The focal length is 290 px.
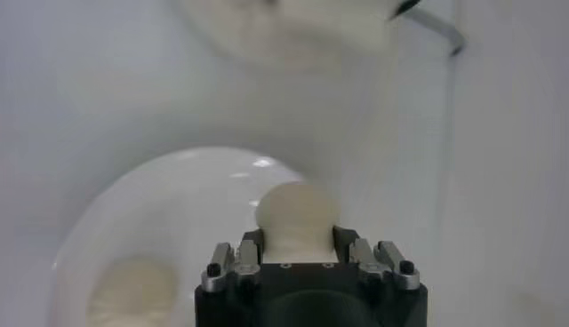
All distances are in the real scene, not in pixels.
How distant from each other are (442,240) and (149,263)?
1.400 ft

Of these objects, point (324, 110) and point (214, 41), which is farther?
point (324, 110)

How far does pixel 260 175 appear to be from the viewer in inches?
13.69

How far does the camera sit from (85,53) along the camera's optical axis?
299mm

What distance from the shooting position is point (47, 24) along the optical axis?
288mm

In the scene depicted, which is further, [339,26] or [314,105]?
[314,105]

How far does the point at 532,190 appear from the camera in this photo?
0.360 m

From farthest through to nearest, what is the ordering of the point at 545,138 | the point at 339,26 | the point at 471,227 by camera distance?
the point at 471,227 > the point at 545,138 > the point at 339,26

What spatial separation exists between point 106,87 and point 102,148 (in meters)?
0.065

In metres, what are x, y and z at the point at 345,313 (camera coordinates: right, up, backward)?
(0.026, -0.063, -0.127)

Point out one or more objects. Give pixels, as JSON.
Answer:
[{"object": "bun", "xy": [298, 218]}]

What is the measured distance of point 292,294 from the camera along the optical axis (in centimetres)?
13.8

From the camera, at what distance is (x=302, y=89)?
38.7cm

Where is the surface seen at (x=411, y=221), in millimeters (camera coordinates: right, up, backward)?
(192, -81, -449)

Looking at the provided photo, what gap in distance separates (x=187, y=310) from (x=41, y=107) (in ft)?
0.850

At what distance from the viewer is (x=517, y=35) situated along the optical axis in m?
0.398

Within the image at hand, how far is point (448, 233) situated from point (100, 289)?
476 mm

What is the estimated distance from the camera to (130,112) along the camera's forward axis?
31.3cm
